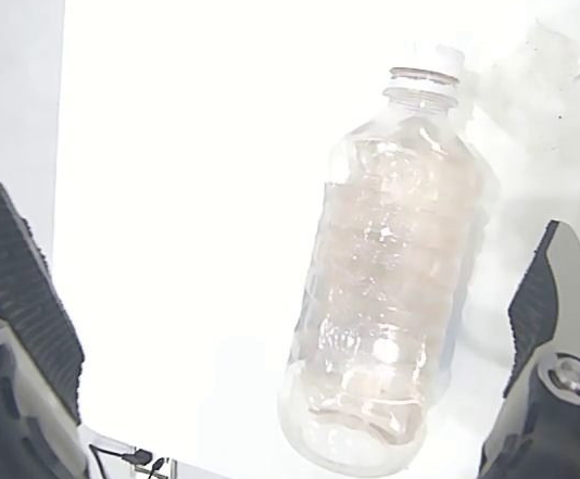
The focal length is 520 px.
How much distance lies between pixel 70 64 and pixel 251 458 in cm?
26.6

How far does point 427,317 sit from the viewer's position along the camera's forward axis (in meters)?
0.221

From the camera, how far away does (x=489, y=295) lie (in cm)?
25.1

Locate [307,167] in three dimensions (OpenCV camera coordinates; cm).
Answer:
(1.0, -3.8, 27.4)

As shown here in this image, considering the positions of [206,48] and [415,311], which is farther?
[206,48]

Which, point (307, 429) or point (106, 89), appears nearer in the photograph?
point (307, 429)

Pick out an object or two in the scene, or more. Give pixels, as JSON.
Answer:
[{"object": "clear plastic bottle", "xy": [388, 275]}]

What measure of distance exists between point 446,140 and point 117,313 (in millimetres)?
224

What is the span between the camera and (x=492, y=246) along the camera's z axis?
24.7cm

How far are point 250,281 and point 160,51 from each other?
0.144m

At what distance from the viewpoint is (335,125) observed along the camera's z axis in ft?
0.875

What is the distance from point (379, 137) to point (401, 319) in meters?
0.076

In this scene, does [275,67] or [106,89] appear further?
[106,89]

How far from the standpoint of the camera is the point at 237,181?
29.0cm

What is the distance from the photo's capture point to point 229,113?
0.287 m

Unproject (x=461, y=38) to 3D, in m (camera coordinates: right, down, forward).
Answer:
(0.082, -0.095, 0.241)

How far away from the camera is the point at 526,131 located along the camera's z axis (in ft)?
0.776

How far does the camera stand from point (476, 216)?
24.8 cm
